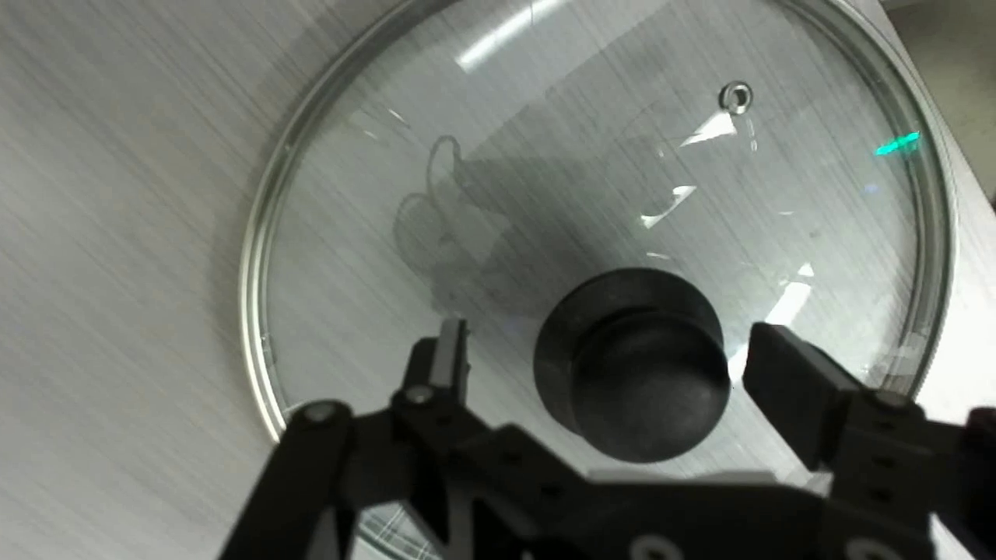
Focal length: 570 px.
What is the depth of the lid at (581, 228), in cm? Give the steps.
Actual size ~ 25.3 cm
Edges: (255, 212), (950, 248)
Size in pixels = sqrt((950 - 255)**2 + (248 - 212)**2) = 696 px
Depth = focal length * actual size / size in pixels = 570 * 25.3 / 696 = 20.7 cm
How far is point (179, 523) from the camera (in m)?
0.231
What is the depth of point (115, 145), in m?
0.188
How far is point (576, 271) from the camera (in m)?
0.211
